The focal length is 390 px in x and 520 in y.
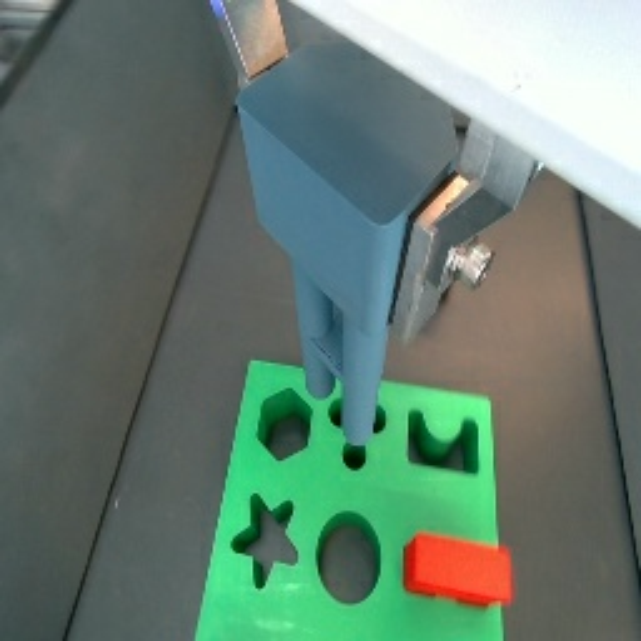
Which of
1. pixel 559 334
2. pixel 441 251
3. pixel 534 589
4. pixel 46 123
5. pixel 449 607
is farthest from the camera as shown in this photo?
pixel 559 334

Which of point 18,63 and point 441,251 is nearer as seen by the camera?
point 441,251

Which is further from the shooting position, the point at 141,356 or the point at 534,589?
the point at 141,356

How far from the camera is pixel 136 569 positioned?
36.6cm

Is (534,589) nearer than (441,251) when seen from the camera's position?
No

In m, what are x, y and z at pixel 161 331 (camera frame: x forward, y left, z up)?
(0.465, 0.180, -0.008)

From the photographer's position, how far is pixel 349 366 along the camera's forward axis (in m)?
0.186

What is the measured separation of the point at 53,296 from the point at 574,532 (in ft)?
1.722

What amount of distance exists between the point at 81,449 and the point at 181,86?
1.232 ft

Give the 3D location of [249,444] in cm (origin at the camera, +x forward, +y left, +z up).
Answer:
(35.6, 5.8, -8.3)

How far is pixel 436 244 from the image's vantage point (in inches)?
4.64

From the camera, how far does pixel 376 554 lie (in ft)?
1.109

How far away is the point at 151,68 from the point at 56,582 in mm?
452

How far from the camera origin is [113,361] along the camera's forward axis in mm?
415

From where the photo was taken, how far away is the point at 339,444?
352mm

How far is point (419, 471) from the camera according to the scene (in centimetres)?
33.9

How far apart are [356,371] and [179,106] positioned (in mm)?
464

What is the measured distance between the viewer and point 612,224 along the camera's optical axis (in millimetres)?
463

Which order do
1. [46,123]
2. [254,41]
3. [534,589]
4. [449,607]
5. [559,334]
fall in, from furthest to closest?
[559,334]
[46,123]
[534,589]
[449,607]
[254,41]

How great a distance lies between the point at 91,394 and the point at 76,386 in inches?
0.59

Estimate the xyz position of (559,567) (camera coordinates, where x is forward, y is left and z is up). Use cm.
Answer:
(34.9, -22.2, -16.5)

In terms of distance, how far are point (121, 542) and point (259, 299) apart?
23.9cm

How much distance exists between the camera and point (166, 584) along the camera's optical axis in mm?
360
